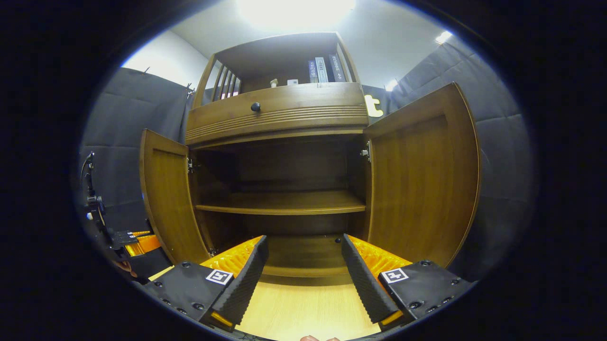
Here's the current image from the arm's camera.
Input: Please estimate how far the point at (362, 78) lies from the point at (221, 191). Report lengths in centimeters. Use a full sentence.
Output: Measured point to point, the point at (362, 78) and the point at (221, 191) are 148.3cm apart.
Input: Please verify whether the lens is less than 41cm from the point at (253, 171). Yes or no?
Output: no
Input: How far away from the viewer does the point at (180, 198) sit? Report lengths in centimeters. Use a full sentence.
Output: The camera's distance to the point at (180, 198) comes out to 37.8cm.
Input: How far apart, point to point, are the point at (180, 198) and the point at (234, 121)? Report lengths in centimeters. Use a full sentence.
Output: The distance separating the point at (180, 198) and the point at (234, 121) is roughly 34.4cm.
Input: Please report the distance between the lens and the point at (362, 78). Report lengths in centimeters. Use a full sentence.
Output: The range from the camera to the point at (362, 78) is 104.5cm.
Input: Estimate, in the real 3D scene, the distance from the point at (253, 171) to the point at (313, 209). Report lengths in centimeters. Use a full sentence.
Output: In the real scene, the point at (253, 171) and the point at (313, 209) are separated by 52.8cm, point to point.
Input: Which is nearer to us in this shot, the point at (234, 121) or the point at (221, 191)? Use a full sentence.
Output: Of the two, the point at (234, 121) and the point at (221, 191), the one nearest the camera is the point at (234, 121).
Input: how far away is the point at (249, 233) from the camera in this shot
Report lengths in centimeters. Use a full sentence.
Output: The point at (249, 233) is at a depth of 81.7cm.
